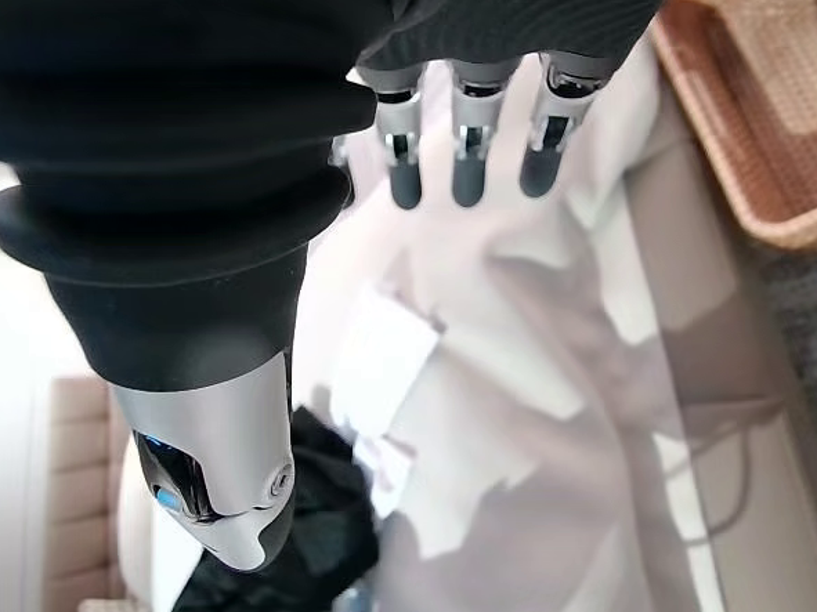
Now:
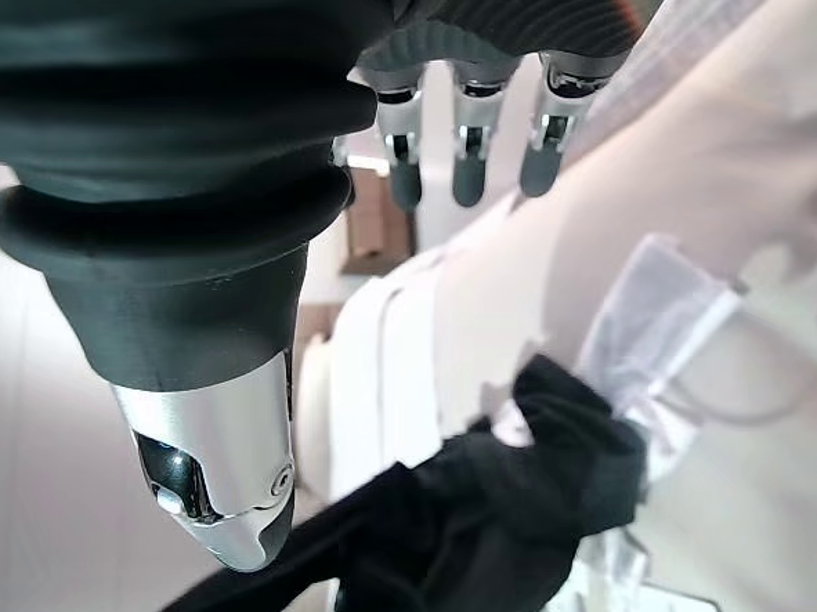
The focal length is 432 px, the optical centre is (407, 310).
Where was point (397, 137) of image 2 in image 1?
on the gripper
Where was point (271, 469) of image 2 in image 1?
on the gripper
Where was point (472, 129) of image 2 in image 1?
on the gripper
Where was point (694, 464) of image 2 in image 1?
[416, 488]
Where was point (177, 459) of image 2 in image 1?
on the gripper
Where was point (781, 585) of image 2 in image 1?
[490, 595]
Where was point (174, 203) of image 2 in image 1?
on the gripper
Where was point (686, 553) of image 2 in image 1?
[418, 580]
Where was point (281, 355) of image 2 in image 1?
on the gripper
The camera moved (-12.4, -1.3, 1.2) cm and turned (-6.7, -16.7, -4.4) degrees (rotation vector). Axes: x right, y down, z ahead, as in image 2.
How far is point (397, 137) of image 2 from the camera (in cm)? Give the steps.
Same point in image 1: it moves with the camera, so can't triangulate
Depth by eye ≈ 15.5 cm
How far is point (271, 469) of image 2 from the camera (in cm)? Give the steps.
Same point in image 1: it moves with the camera, so can't triangulate
Depth by eye ≈ 7.8 cm
